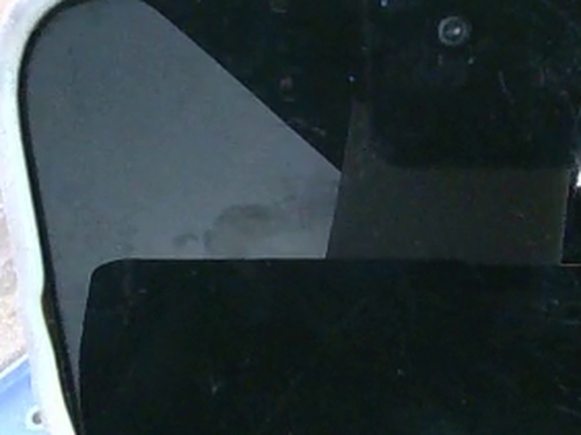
camera to the point at [320, 421] distance pls
Roughly is fine. Spell it out. eight centimetres
If I drew a straight line from the point at [320, 421] to the point at [95, 403], how long would it be? Roughly is fine. Spell it out. two centimetres
How much distance separates the camera from the point at [382, 271]? Roughly is fine. Spell it out. eight centimetres
what depth is the point at [443, 159] at
Roughly is fine. Spell it out. seven centimetres
Under 20 centimetres from the camera, the point at [299, 221]? yes
